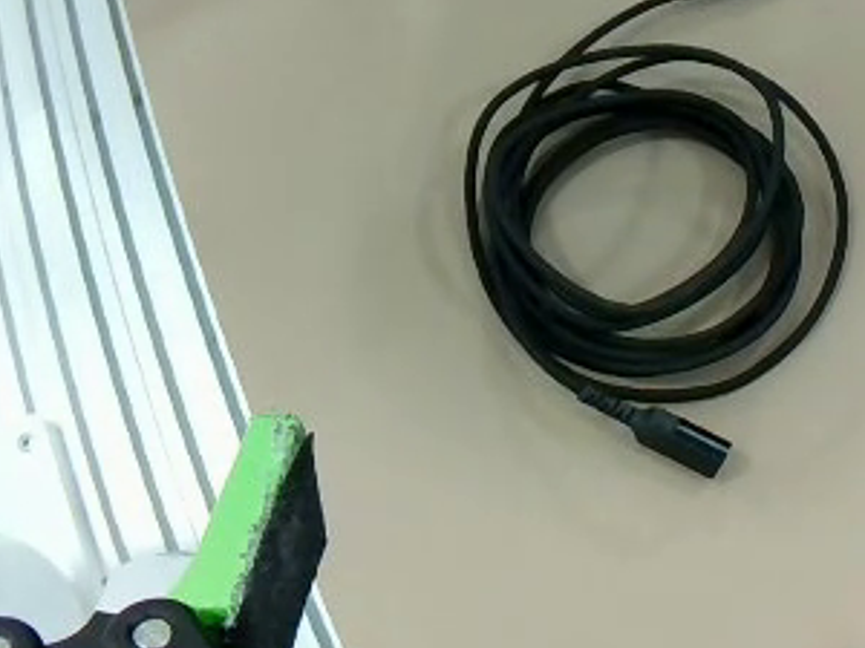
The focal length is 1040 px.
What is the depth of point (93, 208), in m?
0.577
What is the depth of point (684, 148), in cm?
40.8
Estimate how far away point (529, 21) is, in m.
0.436
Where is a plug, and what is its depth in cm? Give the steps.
Pixel: (664, 430)
Edge pixels: (632, 416), (722, 461)
Size in pixels = √((722 − 632)² + (461 − 416)²) = 101 px
Real size ≈ 3.5 cm
Depth = focal length × real size / size in pixels = 1040 × 3.5 / 101 = 36.0 cm
